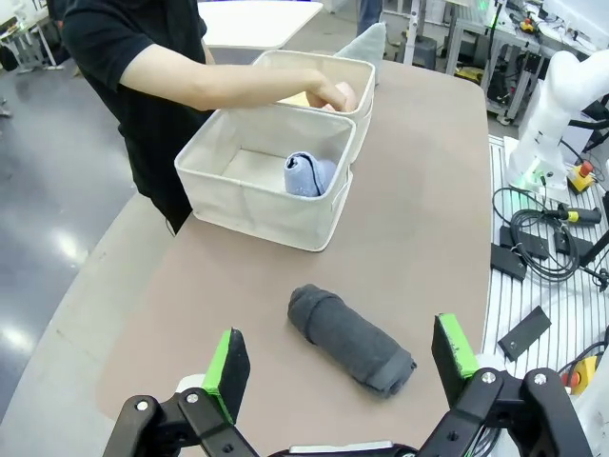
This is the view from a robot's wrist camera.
I want the depth gap: how far behind the dark grey rolled towel at (352, 341) is the point at (203, 120) in millimetres?
=> Approximately 338 millimeters
If I'm looking through this camera, how far away is the point at (284, 198) in millimetres?
=> Approximately 520 millimeters
The point at (336, 220) is how far from the camera in millimetres?
=> Approximately 641 millimeters
Which lies at a shorter distance from the camera: the point at (545, 309) or the point at (204, 401)?
=> The point at (204, 401)
Let me know the depth of the point at (506, 47). In millimetres, please.
=> Approximately 2202 millimeters
Give me the range from the camera to the point at (398, 34). In millimetres, please.
=> Approximately 3145 millimeters
